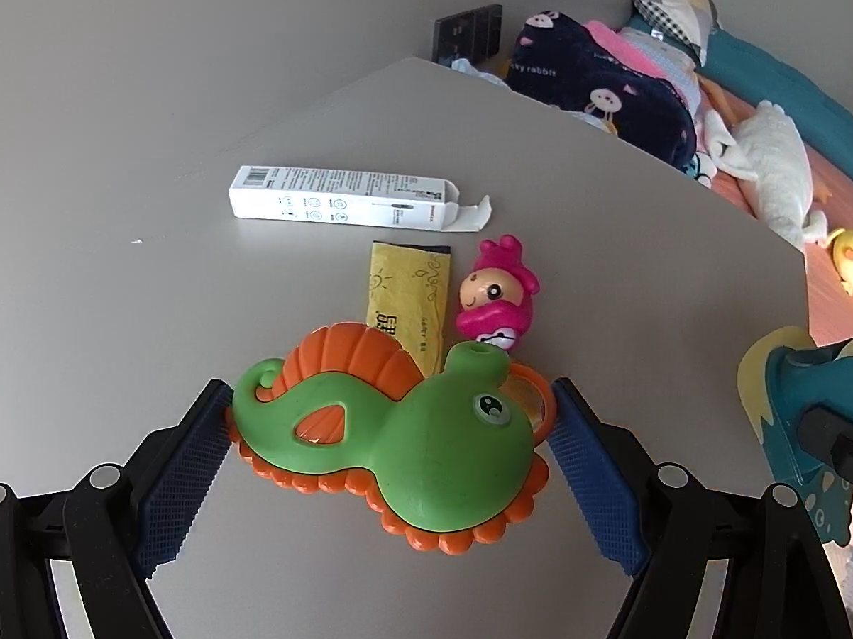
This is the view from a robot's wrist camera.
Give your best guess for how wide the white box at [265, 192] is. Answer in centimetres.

Approx. 3.4cm.

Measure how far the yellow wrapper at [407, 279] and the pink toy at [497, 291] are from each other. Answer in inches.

Approx. 2.1in.

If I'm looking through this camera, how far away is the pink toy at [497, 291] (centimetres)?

Approx. 20.8cm.

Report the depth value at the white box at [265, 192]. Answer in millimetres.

Approx. 267mm.

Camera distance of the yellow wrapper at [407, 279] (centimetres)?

Approx. 23.8cm.

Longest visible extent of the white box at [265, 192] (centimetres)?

Approx. 17.2cm.

